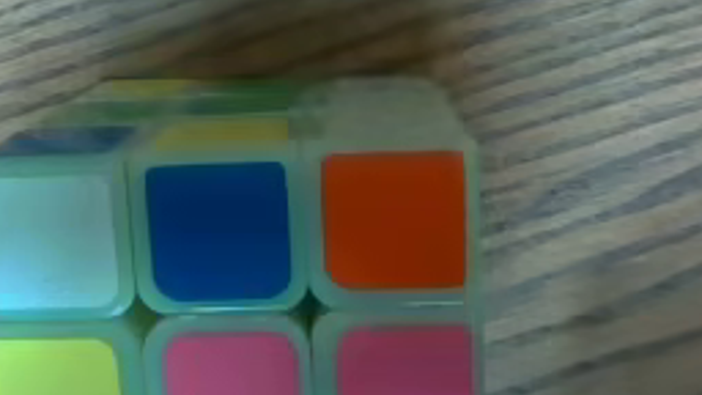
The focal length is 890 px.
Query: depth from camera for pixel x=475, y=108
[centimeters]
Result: about 15.1 cm
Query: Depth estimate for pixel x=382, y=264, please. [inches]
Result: about 3.8 in
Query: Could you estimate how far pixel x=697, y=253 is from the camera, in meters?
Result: about 0.157 m
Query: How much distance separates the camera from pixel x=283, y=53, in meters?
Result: about 0.149 m
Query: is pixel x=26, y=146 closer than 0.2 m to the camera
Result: yes
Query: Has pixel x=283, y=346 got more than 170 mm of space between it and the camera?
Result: no
